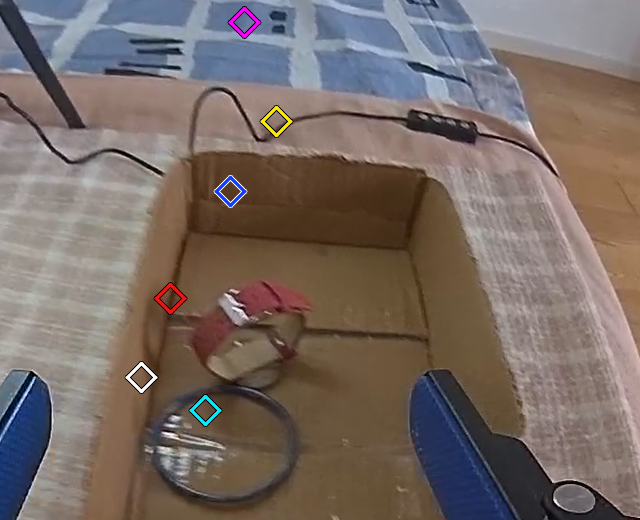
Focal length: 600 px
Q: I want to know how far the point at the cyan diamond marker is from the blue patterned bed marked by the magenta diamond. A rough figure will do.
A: 583 mm.
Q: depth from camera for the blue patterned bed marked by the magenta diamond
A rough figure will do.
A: 733 mm.
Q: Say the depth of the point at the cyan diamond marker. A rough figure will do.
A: 296 mm.
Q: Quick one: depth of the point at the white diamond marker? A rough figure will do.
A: 279 mm.
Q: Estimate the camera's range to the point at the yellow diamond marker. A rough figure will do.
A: 519 mm.
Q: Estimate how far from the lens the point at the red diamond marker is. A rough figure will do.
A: 342 mm.
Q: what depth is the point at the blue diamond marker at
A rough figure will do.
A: 380 mm.
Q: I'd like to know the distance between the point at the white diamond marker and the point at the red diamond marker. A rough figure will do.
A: 72 mm.
